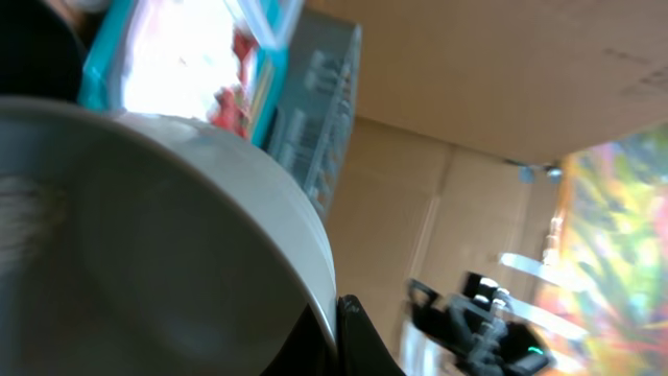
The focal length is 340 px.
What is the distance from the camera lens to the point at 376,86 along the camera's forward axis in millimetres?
929

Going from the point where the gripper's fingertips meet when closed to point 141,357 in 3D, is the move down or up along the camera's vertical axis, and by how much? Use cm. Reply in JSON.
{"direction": "down", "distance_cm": 3.1}

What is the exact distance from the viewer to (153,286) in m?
0.13

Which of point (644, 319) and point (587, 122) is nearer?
point (587, 122)

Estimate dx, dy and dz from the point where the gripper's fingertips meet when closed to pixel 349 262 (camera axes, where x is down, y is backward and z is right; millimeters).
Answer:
(213, -1043, 48)

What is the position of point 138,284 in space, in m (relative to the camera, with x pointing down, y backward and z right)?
(0.037, -0.130, -0.076)

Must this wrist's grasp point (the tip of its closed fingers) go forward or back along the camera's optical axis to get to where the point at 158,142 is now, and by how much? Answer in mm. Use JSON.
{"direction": "back", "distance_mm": 31}

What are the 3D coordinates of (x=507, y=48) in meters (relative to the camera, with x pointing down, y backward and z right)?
(-0.271, -0.650, 0.334)

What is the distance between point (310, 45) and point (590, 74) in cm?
54.7

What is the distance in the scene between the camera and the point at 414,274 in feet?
3.69

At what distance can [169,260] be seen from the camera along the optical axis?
0.13 metres

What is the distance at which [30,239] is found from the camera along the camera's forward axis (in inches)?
4.30

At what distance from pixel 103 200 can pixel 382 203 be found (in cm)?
107.1

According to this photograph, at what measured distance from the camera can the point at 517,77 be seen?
0.72 meters

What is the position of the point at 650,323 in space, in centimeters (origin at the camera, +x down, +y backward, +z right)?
(40.9, -102.6, 96.3)

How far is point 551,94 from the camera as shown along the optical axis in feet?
2.42

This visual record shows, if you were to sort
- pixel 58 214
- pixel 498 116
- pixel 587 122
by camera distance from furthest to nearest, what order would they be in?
pixel 498 116 → pixel 587 122 → pixel 58 214

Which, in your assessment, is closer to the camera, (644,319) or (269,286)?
(269,286)

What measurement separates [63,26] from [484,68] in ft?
2.44

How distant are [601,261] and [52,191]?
52.75 inches

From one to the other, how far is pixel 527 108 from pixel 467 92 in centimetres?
14.7

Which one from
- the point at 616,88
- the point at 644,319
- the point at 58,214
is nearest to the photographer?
the point at 58,214

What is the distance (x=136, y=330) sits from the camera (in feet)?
0.43

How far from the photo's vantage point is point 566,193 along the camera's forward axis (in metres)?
1.08

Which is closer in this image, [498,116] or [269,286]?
[269,286]

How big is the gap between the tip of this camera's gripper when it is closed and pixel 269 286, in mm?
36

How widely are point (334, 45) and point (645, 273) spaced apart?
1200 mm
